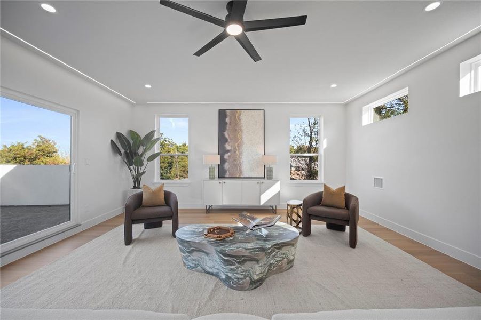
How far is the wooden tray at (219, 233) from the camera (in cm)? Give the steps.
Edges: (204, 232), (234, 232)
Physical span ≈ 32.9 cm
Span in pixels = 234 - 204 = 30 px
Focal length ≈ 210 px
Depth = focal length × physical span / span in pixels = 210 × 32.9 / 30 = 230.3 cm
